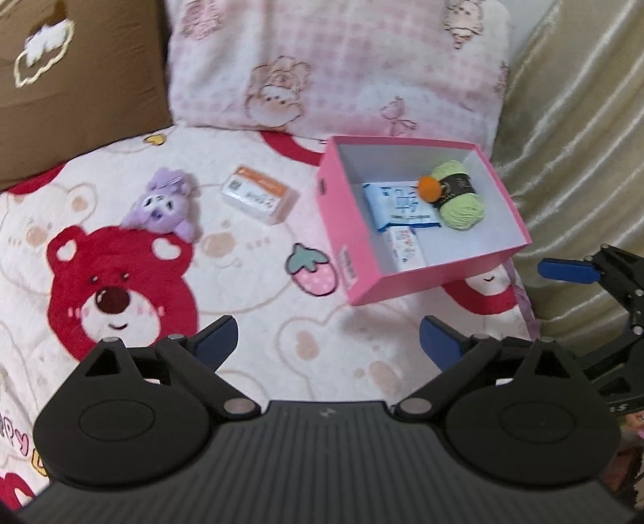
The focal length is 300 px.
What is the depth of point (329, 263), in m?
0.417
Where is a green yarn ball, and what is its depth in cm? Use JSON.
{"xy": [463, 211], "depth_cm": 44.8}
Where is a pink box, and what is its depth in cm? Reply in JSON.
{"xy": [352, 161], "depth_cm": 43.5}
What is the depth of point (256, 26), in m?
0.348
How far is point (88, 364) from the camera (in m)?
0.066
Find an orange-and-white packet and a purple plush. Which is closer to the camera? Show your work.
Orange-and-white packet: pixel (256, 193), depth: about 40.3 cm
Purple plush: pixel (159, 211), depth: about 35.2 cm
Comparison: 35.2 < 40.3
Closer to the camera: purple plush
